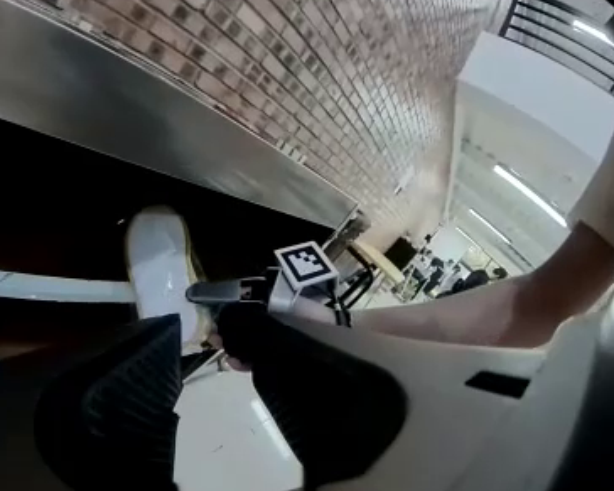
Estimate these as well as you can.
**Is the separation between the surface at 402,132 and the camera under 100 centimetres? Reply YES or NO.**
NO

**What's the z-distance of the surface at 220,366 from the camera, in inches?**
The surface at 220,366 sits 44.7 inches from the camera.

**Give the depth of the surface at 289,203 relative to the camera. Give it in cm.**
The distance between the lens and the surface at 289,203 is 40.6 centimetres.

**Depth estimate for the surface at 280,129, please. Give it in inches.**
In this image, the depth of the surface at 280,129 is roughly 38.3 inches.

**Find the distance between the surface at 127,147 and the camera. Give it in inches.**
The surface at 127,147 sits 6.4 inches from the camera.

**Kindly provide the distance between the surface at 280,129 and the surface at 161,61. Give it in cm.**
The segment joining the surface at 280,129 and the surface at 161,61 has a length of 57.0 centimetres.

